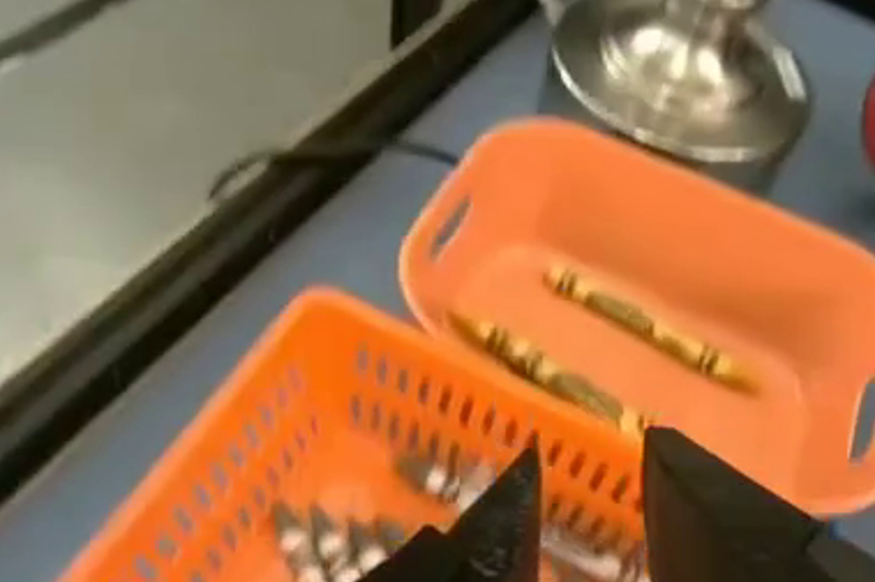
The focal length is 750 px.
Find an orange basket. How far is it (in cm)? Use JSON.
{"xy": [555, 197], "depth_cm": 28.4}
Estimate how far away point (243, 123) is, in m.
1.482
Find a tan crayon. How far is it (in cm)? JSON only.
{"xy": [698, 354], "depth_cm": 28.0}
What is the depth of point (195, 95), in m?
1.503
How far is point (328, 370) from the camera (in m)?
0.224
